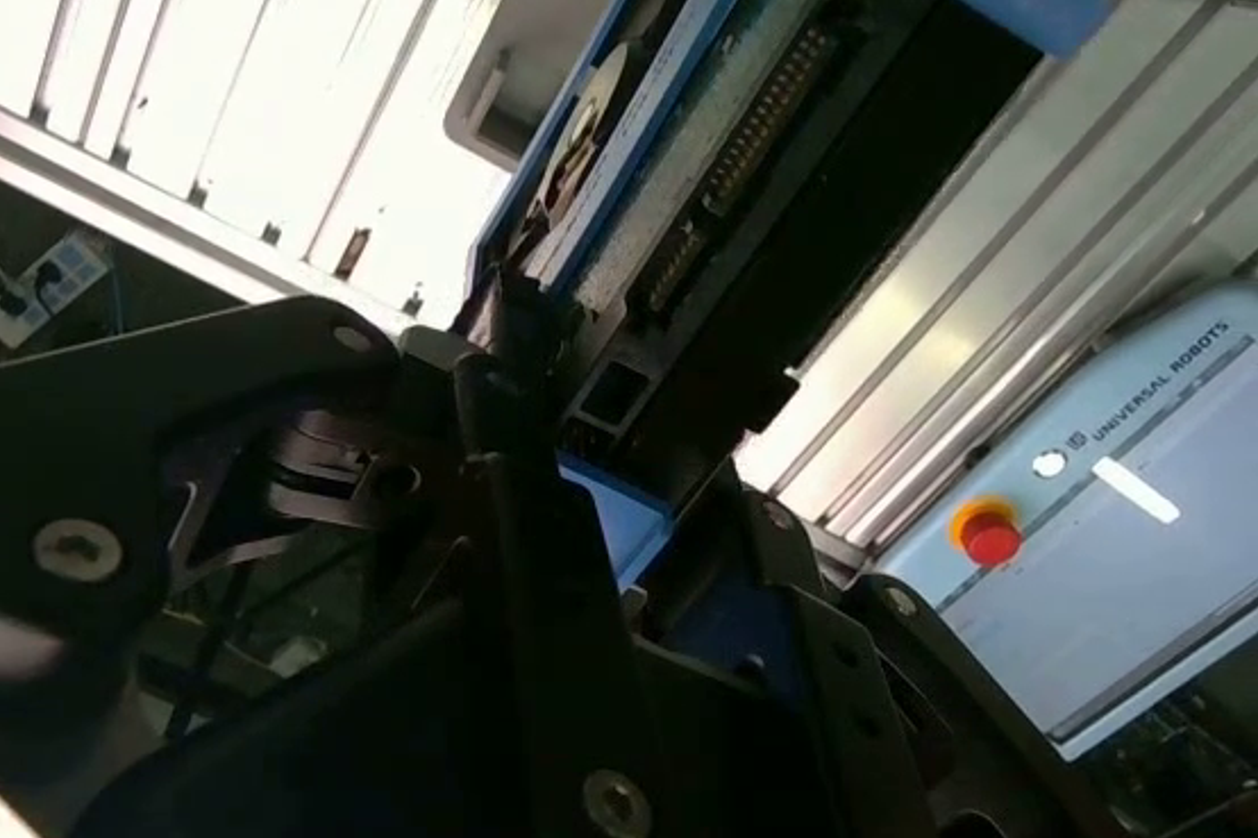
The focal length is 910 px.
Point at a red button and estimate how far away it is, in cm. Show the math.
Position in the image: (986, 534)
Edges: (969, 518), (1009, 558)
Size in pixels = √((1009 - 969)² + (558 - 518)²) = 57 px
Actual size ≈ 3.0 cm
Distance = focal length · actual size / size in pixels = 910 · 3.0 / 57 = 47.9 cm
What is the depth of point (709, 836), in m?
0.074
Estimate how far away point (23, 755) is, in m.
0.063
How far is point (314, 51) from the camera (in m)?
0.414
